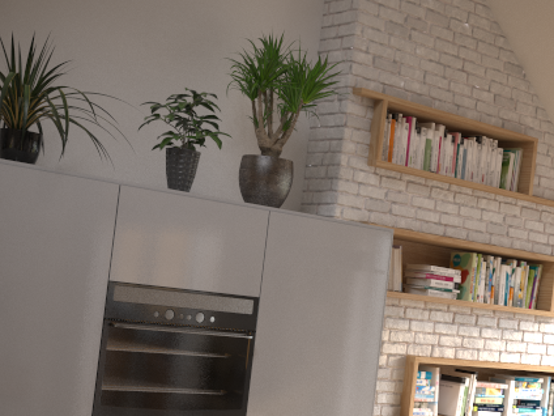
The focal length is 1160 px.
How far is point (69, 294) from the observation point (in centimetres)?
458

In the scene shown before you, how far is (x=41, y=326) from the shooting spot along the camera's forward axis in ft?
14.8

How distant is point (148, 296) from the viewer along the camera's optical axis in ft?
15.7

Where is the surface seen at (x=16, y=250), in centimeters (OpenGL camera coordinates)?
(-96, -16, -445)

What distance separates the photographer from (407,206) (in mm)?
6327

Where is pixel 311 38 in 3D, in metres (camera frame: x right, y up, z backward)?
(0.19, 0.91, -6.28)

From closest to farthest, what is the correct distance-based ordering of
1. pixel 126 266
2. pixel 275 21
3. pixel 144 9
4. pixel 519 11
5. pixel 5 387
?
pixel 5 387, pixel 126 266, pixel 144 9, pixel 275 21, pixel 519 11

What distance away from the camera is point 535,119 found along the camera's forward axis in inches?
274

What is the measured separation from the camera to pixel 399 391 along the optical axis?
20.7ft

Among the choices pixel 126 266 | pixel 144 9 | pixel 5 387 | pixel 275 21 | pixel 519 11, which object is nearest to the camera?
pixel 5 387

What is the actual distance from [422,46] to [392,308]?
1.45 metres

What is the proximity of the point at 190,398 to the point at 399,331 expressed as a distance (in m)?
1.73

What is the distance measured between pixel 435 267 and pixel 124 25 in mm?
2173

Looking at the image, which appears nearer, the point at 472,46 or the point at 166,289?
the point at 166,289

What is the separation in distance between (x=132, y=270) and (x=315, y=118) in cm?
185

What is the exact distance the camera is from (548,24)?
21.3 ft

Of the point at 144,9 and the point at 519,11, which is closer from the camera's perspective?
the point at 144,9

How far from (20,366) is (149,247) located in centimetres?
70

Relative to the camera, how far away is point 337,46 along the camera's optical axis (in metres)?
6.19

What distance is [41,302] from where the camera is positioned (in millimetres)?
4508

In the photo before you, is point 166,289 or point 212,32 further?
point 212,32

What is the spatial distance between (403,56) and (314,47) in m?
0.48

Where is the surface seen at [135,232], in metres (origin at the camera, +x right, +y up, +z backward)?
(-0.56, -0.10, -4.75)
